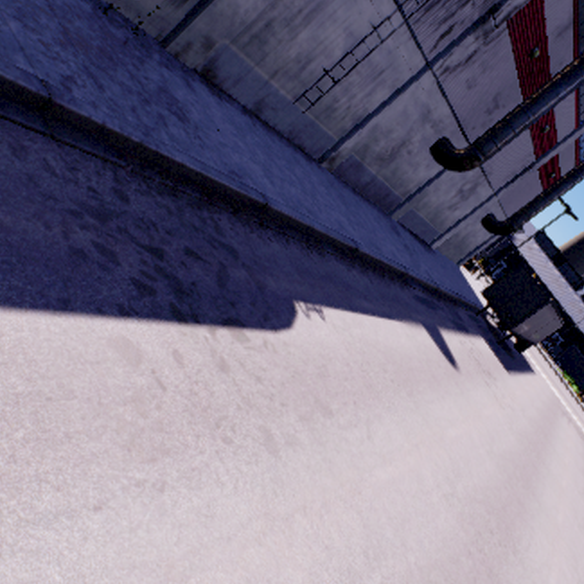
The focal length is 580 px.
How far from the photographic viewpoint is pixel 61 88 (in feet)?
25.9

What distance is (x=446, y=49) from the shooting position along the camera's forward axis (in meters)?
18.7

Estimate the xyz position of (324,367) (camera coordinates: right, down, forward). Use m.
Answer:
(0.58, 1.24, 9.30)

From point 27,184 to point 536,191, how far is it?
36764mm

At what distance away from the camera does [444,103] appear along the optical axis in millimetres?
21619

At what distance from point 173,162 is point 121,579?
6707 mm

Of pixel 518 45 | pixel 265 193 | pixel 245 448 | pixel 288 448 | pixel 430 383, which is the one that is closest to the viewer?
pixel 245 448

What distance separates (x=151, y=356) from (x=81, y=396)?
1.12 m

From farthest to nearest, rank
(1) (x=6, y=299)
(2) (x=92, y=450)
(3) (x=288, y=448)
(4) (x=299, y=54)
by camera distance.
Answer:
(4) (x=299, y=54), (3) (x=288, y=448), (1) (x=6, y=299), (2) (x=92, y=450)

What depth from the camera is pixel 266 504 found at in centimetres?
579

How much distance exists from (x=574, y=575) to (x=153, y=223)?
1272 cm

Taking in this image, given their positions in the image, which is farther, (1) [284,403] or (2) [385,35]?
(2) [385,35]

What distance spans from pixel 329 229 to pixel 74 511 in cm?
1140

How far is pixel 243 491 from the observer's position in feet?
18.5

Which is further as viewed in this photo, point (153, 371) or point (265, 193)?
point (265, 193)

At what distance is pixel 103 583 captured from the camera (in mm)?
3943

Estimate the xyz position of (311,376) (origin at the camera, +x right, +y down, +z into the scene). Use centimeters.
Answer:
(35, 129, 869)

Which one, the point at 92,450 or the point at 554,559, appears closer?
the point at 92,450

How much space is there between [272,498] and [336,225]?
10932 millimetres

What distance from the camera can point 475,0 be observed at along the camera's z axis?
17.4m

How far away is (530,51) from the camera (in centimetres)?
2155

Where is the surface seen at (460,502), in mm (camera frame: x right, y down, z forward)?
(3151, 3909, 10129)

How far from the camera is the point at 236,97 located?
1607cm
